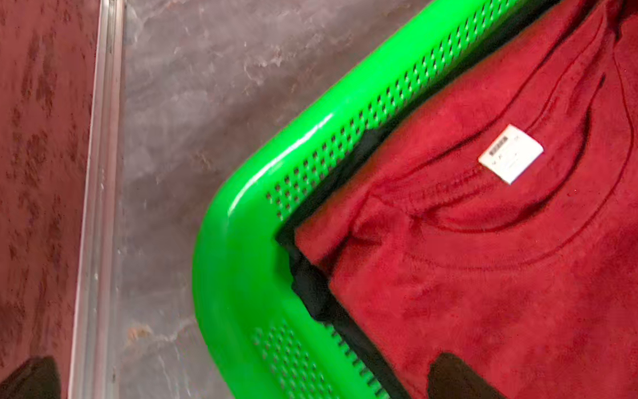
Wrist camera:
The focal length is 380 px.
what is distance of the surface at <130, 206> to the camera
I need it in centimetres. 31.4 centimetres
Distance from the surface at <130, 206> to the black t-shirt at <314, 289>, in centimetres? 18.0 centimetres
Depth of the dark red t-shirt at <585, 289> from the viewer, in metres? 0.236 metres
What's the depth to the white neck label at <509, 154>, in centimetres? 24.5 centimetres
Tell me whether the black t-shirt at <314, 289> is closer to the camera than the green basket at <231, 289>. No
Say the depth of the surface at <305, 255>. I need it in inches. 9.4 inches
